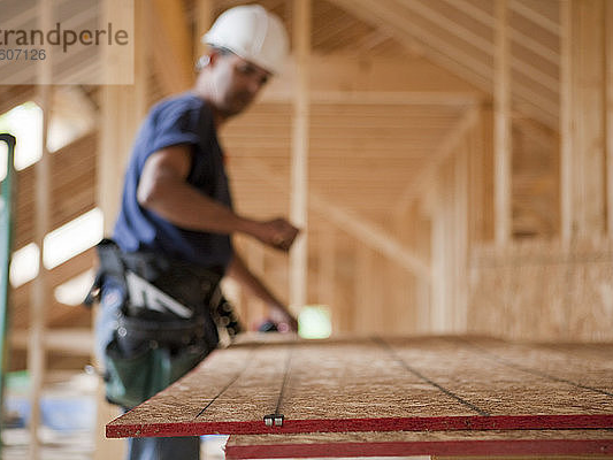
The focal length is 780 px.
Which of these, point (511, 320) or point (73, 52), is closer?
point (511, 320)

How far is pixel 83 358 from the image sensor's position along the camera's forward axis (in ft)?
40.5

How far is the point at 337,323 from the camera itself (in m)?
14.0

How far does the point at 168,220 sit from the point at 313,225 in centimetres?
968

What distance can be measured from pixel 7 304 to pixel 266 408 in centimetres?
161

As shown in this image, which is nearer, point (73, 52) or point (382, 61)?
point (73, 52)

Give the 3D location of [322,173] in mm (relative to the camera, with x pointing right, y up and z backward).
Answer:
(194, 686, -9360)

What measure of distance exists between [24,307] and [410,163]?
5183 mm

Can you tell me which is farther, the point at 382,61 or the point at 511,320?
the point at 382,61

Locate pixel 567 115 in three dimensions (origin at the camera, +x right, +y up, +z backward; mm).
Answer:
(1282, 562, -3817)

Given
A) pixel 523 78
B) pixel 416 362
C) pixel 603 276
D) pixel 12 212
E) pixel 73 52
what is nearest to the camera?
pixel 416 362

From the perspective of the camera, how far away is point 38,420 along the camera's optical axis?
3513 mm

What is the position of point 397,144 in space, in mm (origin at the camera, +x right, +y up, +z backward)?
(984, 928, -8423)

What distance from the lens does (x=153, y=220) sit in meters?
2.30

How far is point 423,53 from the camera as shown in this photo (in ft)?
22.1

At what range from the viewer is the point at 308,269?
46.9 ft

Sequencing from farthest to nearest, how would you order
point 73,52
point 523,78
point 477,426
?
point 523,78 → point 73,52 → point 477,426

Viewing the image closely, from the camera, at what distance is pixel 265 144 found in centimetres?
838

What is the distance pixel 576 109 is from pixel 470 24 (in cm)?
202

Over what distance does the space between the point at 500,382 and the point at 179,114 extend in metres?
1.25

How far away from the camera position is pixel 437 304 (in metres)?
8.15

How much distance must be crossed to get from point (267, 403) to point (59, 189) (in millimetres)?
7616

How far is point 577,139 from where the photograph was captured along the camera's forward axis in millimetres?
3753
